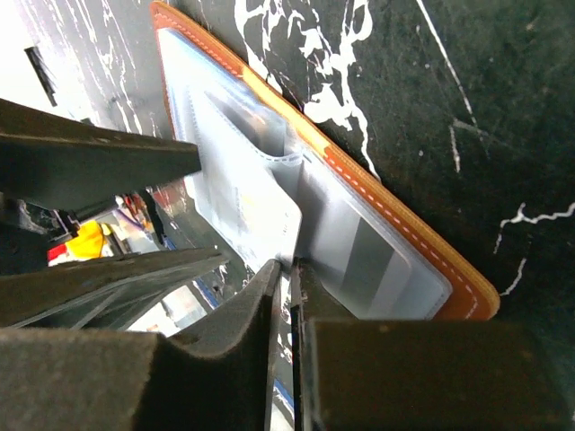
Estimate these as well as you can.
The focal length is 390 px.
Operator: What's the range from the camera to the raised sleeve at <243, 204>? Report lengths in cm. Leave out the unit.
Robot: 15.6
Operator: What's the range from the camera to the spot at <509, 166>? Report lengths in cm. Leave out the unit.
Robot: 7.0
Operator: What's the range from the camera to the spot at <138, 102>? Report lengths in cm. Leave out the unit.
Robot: 25.4
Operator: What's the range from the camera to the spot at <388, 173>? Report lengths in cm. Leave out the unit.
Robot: 9.7
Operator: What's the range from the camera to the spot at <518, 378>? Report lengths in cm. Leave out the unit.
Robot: 3.0
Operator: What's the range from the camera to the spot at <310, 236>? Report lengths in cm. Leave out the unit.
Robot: 13.1
